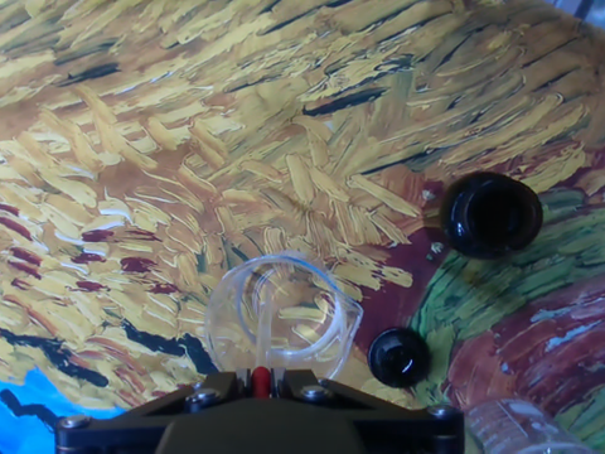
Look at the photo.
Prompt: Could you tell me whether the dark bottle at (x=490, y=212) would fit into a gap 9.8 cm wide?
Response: Yes

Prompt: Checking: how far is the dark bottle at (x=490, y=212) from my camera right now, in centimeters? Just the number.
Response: 32.6

